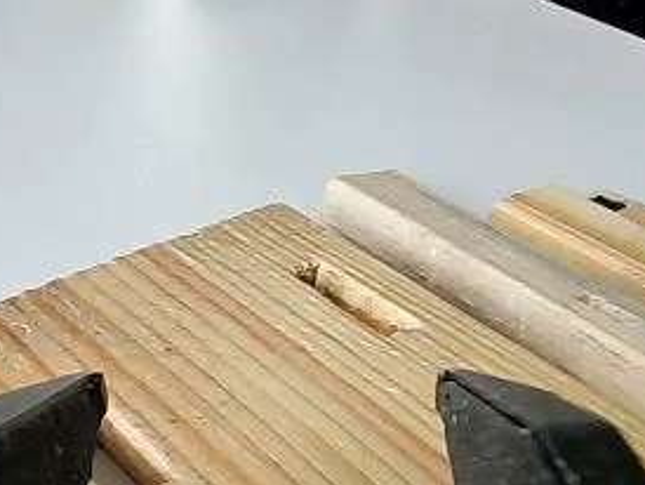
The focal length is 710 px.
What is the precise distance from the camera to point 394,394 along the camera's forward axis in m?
0.183

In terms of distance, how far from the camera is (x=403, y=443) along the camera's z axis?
0.554 feet

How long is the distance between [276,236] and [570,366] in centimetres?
10.1

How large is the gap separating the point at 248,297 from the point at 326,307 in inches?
0.91

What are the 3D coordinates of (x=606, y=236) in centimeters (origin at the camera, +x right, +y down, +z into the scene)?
(10.7, -0.1, 28.9)

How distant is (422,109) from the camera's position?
415 millimetres

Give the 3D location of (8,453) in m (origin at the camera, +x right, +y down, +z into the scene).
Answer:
(-0.031, 0.021, 0.066)

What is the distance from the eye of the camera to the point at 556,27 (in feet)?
2.043

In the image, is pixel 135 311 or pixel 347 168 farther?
pixel 347 168

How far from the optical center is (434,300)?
0.221 metres

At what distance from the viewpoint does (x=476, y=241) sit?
0.263 m

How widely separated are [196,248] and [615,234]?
169mm

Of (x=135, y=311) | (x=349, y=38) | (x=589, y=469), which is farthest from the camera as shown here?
(x=349, y=38)

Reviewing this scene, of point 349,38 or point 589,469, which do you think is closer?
point 589,469

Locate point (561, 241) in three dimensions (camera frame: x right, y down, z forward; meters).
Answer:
(0.089, 0.001, 0.281)

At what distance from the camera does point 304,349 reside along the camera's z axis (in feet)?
0.624

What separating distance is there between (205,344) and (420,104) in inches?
10.76

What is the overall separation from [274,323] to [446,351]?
4.9 cm

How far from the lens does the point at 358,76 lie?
0.439m

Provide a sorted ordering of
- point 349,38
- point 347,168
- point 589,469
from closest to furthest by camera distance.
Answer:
point 589,469
point 347,168
point 349,38

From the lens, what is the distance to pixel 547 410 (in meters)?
0.078

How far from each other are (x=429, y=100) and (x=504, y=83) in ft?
0.231
